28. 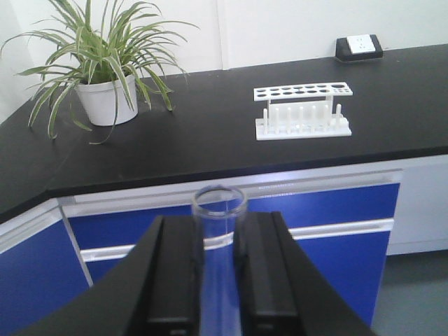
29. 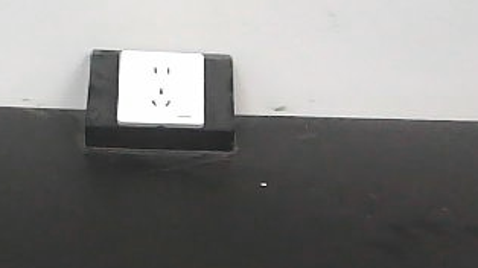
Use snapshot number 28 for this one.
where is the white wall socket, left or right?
Right
